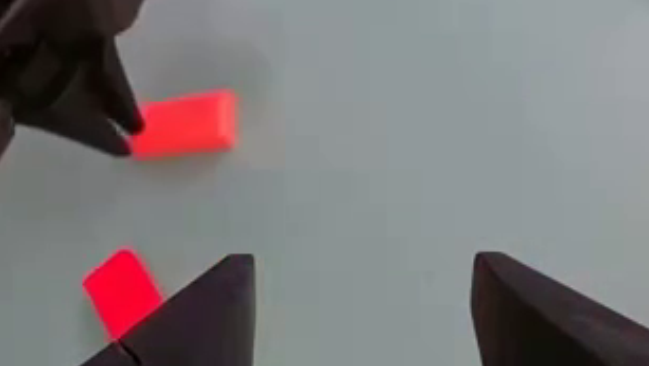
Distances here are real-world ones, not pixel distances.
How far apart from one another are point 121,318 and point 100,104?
0.109 m

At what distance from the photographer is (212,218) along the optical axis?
0.375 meters

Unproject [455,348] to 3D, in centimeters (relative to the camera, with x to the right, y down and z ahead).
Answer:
(5.8, 7.3, 31.1)

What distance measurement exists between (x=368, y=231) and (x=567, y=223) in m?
0.093

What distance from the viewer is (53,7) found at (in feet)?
0.941

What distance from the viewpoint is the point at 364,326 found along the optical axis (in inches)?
12.88

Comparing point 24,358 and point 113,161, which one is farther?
point 113,161

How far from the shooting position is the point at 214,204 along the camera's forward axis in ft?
1.242

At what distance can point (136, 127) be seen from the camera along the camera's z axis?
37.7cm

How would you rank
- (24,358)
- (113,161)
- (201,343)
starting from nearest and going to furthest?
(201,343)
(24,358)
(113,161)

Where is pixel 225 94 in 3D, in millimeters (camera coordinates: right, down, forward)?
(-57, -51, 396)

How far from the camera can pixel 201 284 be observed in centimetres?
9.3

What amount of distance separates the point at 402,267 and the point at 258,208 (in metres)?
0.085

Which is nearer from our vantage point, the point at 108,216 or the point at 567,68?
the point at 567,68

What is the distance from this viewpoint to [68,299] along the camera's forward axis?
0.381 meters

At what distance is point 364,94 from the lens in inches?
14.90

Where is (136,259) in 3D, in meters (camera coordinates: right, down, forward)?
(-0.099, 0.040, 0.364)

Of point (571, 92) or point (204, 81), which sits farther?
point (204, 81)

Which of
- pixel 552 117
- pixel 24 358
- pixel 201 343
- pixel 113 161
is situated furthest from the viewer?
pixel 113 161

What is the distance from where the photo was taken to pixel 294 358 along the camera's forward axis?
1.084ft

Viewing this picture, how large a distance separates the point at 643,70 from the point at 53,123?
287 mm

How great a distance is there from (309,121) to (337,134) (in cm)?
1.9
